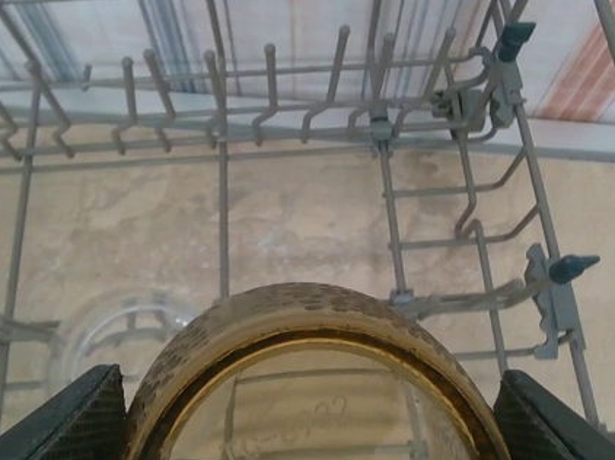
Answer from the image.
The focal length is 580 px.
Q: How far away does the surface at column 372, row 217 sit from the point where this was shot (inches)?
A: ~13.5 inches.
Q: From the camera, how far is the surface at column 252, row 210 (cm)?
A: ~34.4 centimeters.
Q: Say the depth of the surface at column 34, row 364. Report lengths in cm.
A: ~31.0 centimeters.
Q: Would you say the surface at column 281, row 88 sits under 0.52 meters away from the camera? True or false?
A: True.
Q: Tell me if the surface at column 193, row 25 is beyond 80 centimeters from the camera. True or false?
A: False.
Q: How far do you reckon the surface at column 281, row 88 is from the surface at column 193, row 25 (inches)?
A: ~2.6 inches.
